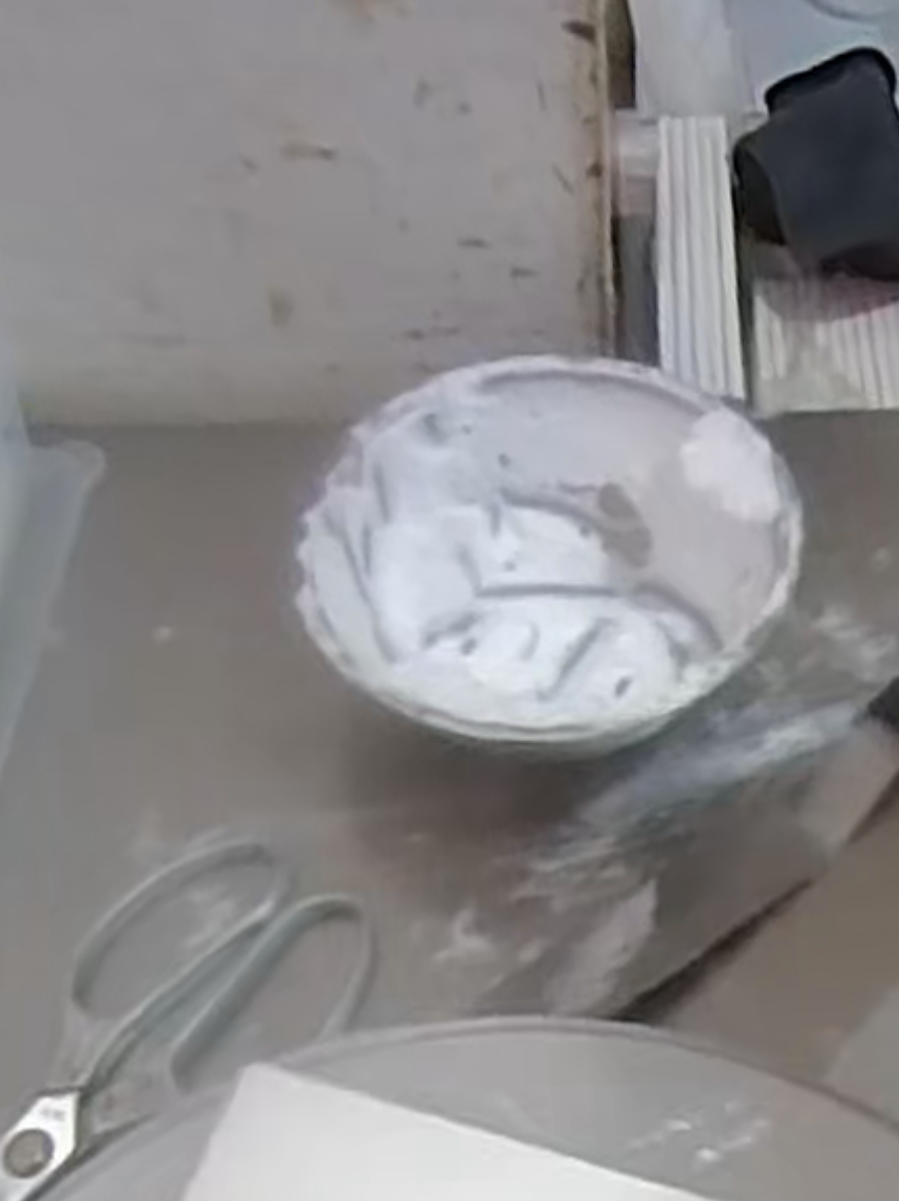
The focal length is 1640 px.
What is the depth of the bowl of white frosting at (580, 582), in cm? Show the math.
Edges: (295, 556), (802, 556)
Physical size ≈ 18.0 cm
Size in the image = 802 - 295 = 507 px
Distance from the camera = focal length × physical size / size in the image = 1640 × 18.0 / 507 = 58.2 cm
